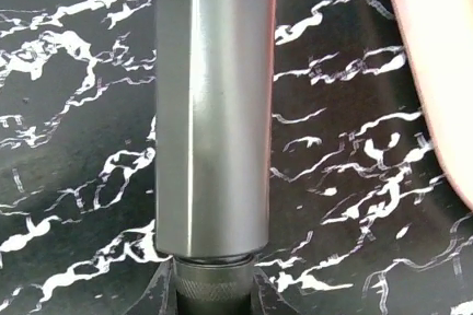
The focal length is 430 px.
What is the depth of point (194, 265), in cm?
10.9
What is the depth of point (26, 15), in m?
0.278
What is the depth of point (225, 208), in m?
0.105
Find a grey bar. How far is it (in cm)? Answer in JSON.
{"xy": [215, 16], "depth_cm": 9.8}
